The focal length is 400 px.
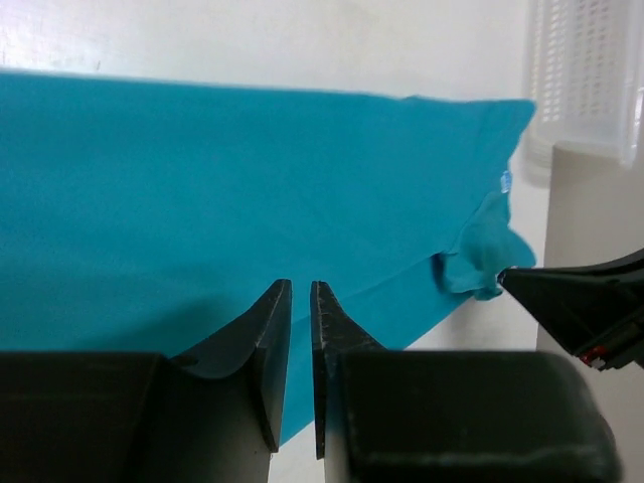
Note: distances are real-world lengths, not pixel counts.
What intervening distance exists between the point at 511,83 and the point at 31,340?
51.4cm

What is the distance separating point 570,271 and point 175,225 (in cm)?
32.8

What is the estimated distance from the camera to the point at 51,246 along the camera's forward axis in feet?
0.448

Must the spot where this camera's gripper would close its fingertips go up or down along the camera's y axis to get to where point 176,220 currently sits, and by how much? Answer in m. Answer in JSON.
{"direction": "up", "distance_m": 0.027}

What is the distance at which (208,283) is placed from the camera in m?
0.183

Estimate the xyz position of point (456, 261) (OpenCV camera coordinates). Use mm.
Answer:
(132, 15, 367)

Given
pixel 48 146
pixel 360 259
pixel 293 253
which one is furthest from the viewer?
pixel 360 259

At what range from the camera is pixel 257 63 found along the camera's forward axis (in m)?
0.195

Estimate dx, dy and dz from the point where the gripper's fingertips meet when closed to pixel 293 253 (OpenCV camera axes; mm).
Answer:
(-6, -12, 71)

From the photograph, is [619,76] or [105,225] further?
[619,76]

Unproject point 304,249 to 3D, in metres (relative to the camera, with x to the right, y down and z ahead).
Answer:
(-0.006, 0.002, 0.226)

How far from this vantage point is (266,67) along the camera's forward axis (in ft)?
0.656

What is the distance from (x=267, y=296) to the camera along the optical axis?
0.407ft

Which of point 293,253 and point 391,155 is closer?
point 293,253

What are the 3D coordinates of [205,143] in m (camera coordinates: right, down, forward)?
(-0.049, -0.046, 0.177)

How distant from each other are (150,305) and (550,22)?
582mm

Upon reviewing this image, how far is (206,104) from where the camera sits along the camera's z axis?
17.6cm

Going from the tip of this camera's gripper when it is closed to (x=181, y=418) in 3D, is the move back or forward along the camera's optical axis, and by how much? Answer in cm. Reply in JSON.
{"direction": "back", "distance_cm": 10.6}

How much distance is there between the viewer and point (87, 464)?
1.14 inches

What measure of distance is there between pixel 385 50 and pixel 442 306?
228 mm

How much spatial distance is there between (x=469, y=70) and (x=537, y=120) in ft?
0.674

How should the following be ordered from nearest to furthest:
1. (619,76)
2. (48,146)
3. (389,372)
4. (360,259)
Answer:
(389,372) → (48,146) → (360,259) → (619,76)

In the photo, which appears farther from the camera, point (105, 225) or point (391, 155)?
point (391, 155)

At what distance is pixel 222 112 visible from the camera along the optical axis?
7.16 inches

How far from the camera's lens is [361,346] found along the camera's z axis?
0.084m

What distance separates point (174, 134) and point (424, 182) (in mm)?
206

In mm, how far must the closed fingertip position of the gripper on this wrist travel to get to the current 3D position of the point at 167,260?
61
